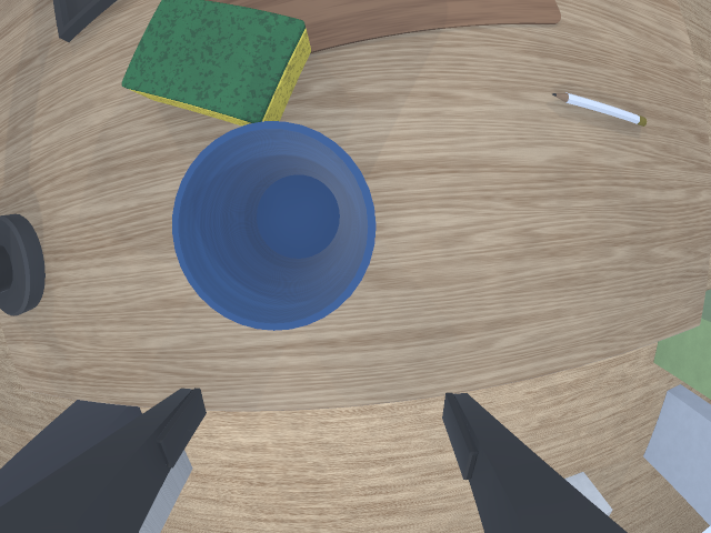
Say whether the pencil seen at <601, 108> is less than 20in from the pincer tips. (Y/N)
Y
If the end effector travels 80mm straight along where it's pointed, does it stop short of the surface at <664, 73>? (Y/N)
Y
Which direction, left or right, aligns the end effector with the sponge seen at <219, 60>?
I'm going with left.
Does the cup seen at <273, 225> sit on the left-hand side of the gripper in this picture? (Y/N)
Y
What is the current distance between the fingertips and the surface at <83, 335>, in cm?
It's 25.8cm.
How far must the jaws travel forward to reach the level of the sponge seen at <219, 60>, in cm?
9.5cm forward.
